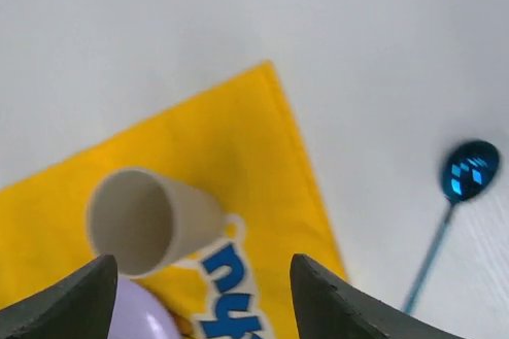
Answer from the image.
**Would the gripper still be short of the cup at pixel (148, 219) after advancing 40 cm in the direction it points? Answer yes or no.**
no

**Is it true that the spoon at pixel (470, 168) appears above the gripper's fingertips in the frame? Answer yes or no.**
yes

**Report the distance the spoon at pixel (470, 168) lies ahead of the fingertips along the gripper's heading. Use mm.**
145

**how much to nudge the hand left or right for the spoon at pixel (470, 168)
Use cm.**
20.9 to the right

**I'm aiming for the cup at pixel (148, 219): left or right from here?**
left

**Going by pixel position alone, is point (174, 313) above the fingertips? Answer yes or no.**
no

